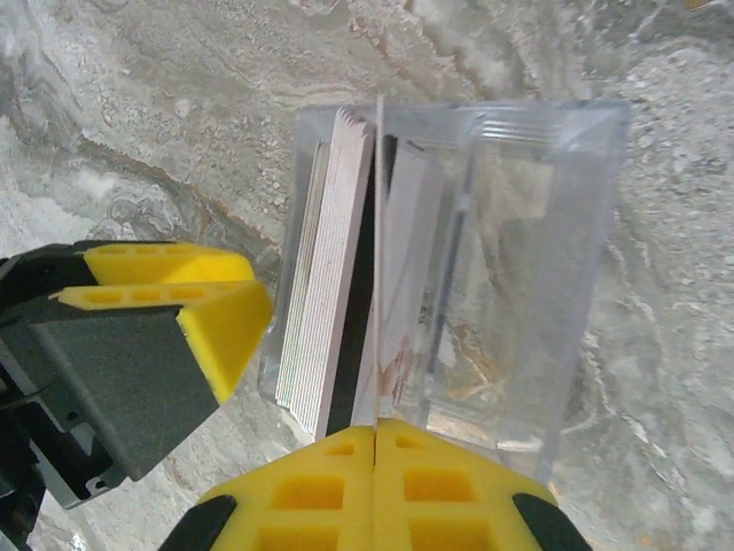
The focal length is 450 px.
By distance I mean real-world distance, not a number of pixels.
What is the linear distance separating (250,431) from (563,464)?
144mm

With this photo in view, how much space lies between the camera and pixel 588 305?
15.6 cm

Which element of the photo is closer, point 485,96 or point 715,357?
point 715,357

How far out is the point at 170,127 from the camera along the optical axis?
9.53 inches

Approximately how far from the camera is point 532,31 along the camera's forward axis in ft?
0.531

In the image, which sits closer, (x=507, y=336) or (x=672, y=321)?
(x=672, y=321)

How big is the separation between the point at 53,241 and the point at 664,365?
1.117 ft

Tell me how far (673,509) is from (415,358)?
0.327ft

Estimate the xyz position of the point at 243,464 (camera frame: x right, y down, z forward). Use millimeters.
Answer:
(-63, 95, 225)

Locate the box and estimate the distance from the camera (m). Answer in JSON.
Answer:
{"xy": [539, 254], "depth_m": 0.163}

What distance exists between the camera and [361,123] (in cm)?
11.4

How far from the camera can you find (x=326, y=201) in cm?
11.8

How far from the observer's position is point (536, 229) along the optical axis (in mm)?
163

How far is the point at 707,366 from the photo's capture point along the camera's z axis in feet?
0.465

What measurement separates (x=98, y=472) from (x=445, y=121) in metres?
0.172

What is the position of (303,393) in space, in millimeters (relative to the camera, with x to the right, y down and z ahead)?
(-18, 32, 124)

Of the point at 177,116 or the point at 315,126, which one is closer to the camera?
the point at 315,126

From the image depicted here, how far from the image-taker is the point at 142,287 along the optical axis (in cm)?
14.2
